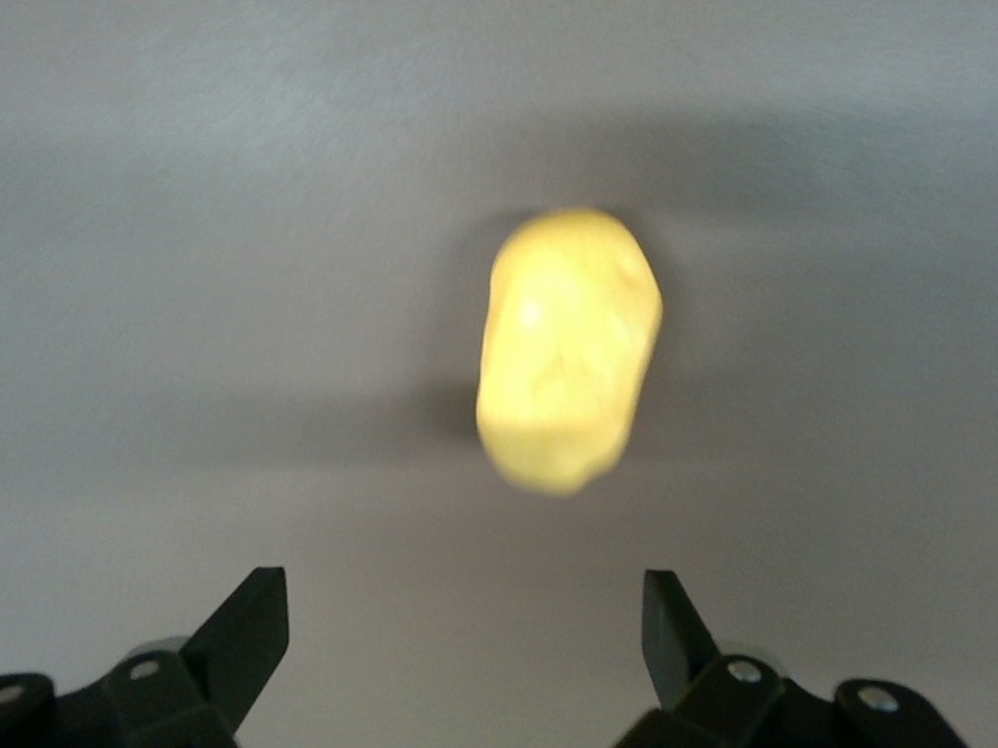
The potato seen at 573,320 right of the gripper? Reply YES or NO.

YES.

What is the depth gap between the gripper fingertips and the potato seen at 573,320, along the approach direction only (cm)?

3.1cm forward.

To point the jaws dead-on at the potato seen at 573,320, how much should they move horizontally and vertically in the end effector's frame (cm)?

3.2cm right; 7.9cm up.

